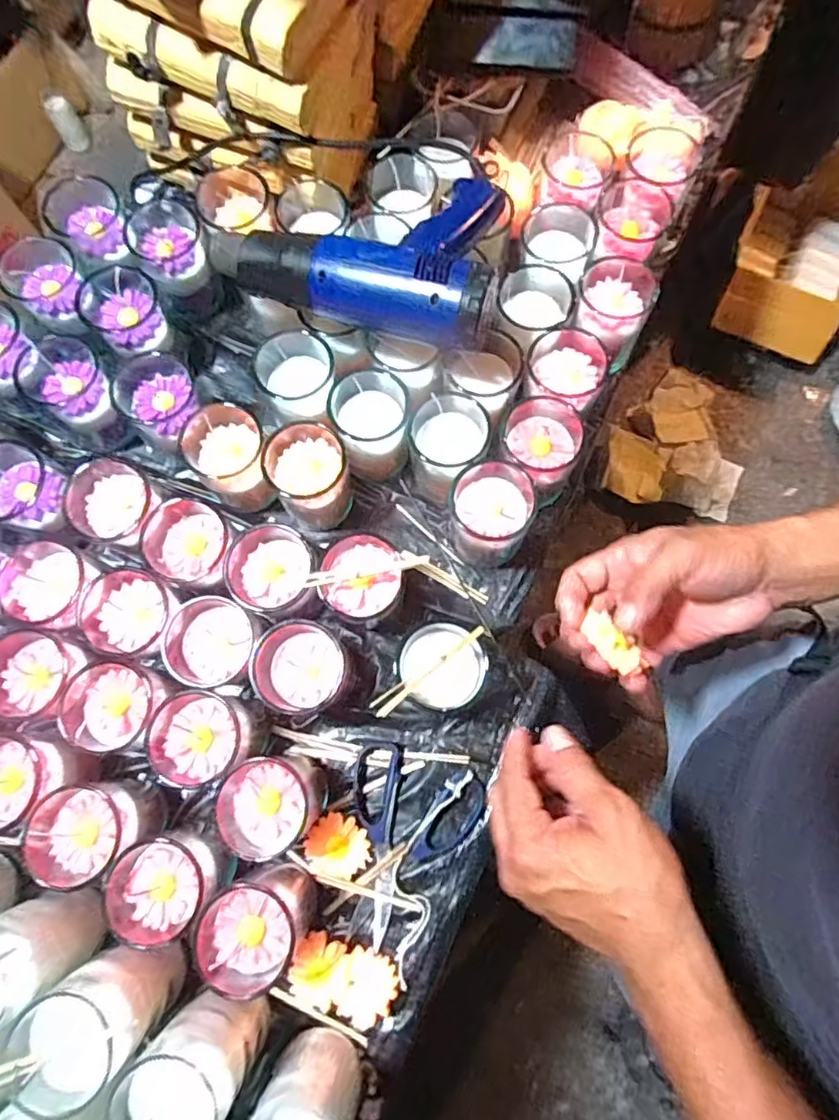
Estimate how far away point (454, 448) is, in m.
0.524
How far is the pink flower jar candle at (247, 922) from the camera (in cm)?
45.4
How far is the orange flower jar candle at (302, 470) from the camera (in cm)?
54.7
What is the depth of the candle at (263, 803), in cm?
48.7
